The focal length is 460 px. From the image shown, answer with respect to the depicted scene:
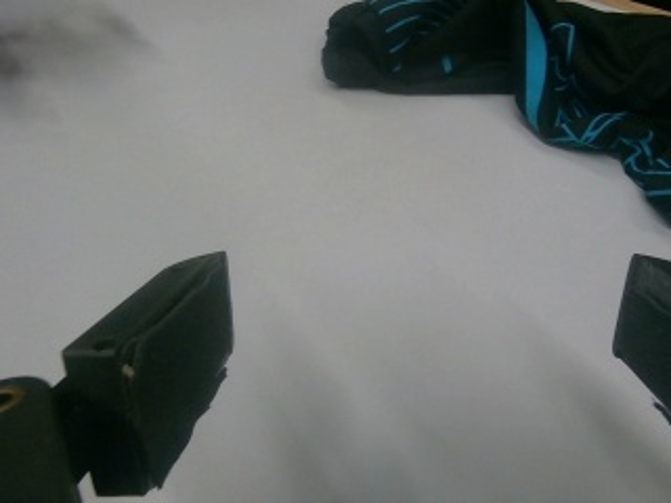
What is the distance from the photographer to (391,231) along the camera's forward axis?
20.3 centimetres

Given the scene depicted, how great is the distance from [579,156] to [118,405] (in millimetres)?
243

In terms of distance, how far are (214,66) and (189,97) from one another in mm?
46

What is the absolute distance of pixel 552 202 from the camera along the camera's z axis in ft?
0.684

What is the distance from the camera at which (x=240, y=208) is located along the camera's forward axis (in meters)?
0.221

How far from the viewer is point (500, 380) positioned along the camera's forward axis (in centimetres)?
14.9

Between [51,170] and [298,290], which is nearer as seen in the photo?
[298,290]

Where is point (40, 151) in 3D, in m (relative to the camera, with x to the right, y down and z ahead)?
(-0.162, -0.055, 0.266)

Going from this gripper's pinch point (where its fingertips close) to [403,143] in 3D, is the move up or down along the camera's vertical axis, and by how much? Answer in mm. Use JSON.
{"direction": "up", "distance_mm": 66}

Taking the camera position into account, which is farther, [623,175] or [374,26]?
[374,26]

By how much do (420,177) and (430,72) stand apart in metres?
0.095

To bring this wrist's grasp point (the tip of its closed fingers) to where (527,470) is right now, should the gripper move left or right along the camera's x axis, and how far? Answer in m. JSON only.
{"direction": "right", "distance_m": 0.037}

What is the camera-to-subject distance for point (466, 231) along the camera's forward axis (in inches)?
7.85

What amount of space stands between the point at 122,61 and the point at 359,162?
0.217 m

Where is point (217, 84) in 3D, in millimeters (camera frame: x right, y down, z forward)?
(-78, -111, 311)

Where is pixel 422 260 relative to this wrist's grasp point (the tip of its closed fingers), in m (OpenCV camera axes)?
(0.018, -0.002, 0.078)

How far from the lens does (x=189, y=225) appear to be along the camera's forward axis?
0.706ft

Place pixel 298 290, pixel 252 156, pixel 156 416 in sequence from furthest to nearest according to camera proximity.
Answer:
pixel 252 156 → pixel 298 290 → pixel 156 416

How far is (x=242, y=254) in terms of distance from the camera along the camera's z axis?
0.654ft

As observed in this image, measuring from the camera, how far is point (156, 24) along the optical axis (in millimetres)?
397

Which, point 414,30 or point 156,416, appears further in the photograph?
point 414,30

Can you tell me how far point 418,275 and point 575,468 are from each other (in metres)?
0.086

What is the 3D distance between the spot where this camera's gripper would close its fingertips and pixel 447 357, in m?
0.059

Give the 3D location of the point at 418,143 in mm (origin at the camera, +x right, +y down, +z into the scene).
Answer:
(46, -60, 250)

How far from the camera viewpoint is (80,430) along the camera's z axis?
0.066 meters

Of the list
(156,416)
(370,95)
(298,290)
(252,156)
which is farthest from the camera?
(370,95)

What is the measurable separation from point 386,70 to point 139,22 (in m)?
0.247
